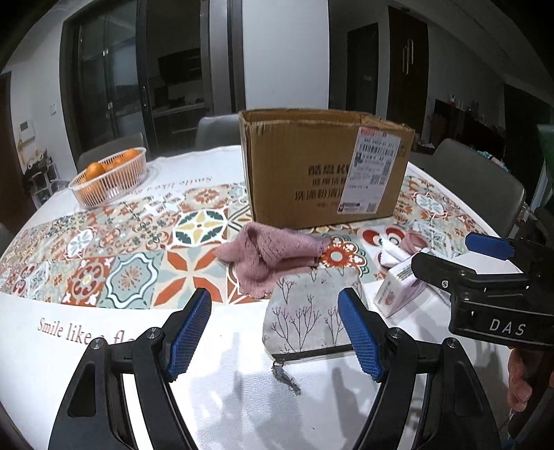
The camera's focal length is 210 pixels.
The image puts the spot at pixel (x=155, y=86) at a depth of 2514 mm.
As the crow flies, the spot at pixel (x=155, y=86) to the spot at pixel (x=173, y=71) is 401 mm.
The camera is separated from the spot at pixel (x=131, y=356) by 61 mm.
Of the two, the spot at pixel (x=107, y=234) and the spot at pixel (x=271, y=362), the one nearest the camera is the spot at pixel (x=271, y=362).
